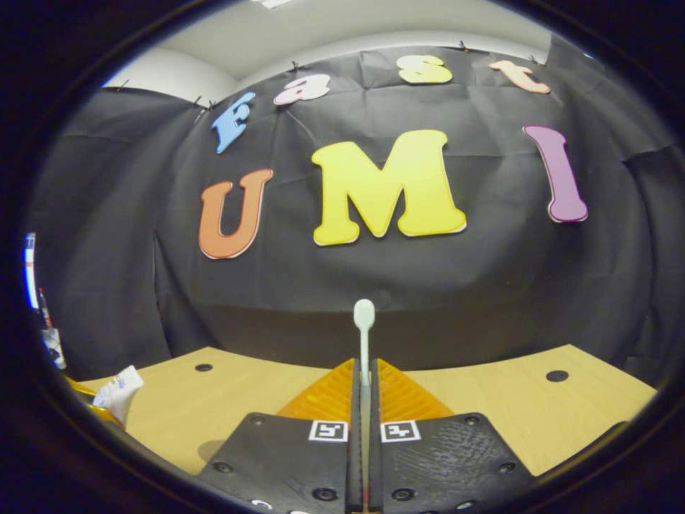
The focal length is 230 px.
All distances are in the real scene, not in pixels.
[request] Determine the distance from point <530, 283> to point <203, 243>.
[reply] 94.1 cm or so.
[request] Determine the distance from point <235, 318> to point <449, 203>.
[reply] 65.1 cm or so.
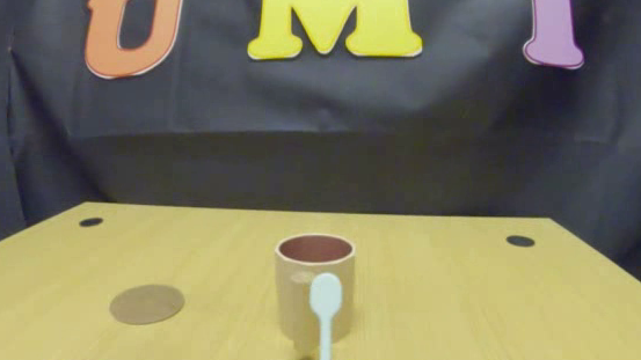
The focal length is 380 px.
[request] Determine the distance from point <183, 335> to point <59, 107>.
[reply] 80.3 cm or so.
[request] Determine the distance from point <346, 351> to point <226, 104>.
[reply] 60.4 cm or so.
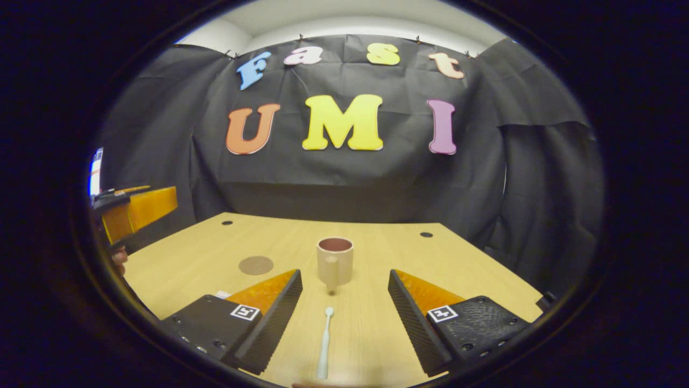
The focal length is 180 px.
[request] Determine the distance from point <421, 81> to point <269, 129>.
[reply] 84.5 cm or so.
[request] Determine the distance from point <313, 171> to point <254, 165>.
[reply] 29.5 cm or so.
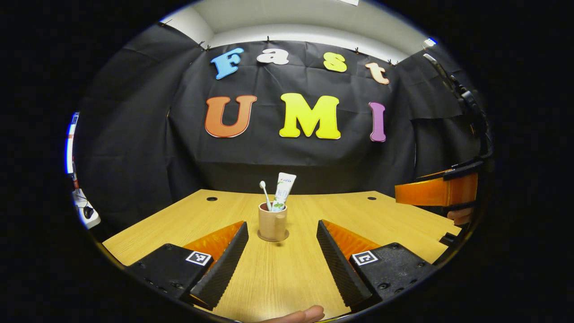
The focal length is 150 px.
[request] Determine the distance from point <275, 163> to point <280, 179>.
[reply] 33.3 cm or so.
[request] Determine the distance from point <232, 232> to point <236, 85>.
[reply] 85.6 cm or so.
